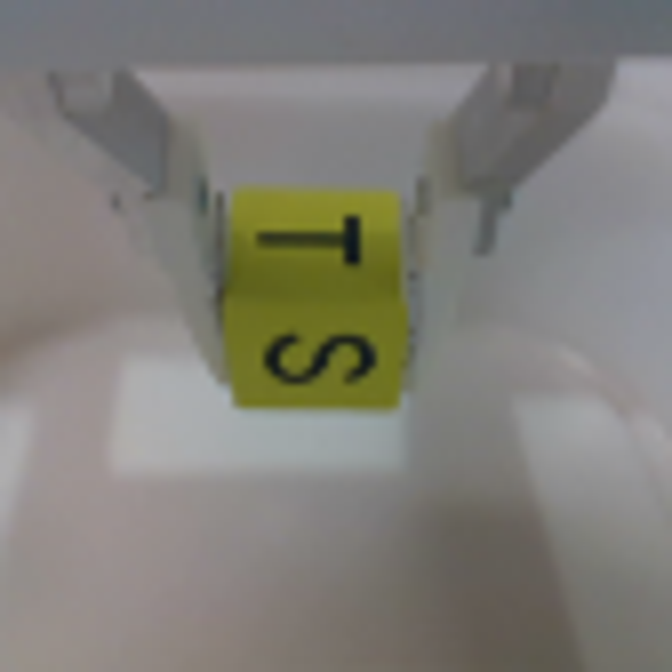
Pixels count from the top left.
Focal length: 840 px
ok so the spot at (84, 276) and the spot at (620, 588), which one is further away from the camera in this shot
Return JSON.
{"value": "spot at (84, 276)"}

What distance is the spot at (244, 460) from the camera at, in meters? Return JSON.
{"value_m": 0.275}

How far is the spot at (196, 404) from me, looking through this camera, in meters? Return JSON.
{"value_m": 0.286}

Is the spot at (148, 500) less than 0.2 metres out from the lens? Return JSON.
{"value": false}

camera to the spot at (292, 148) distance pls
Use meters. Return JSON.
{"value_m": 0.282}

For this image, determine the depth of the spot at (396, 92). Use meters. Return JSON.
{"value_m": 0.272}

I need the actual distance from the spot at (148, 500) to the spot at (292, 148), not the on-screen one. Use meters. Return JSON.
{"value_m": 0.125}

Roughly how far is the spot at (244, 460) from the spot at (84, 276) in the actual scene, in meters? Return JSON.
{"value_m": 0.087}

